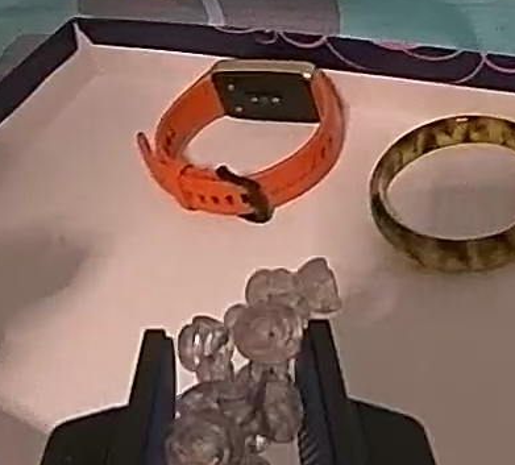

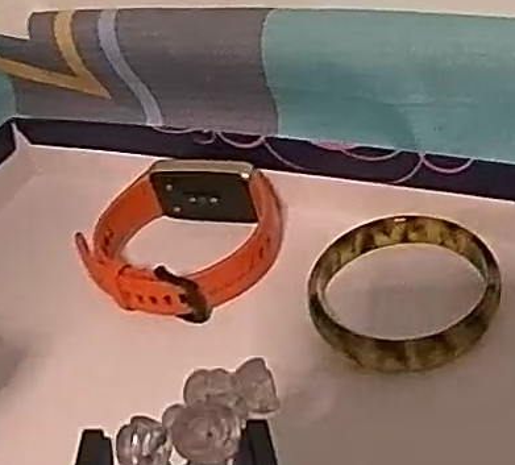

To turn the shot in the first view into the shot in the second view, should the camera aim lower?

no

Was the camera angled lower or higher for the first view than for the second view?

lower

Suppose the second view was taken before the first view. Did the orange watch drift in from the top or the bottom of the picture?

the bottom

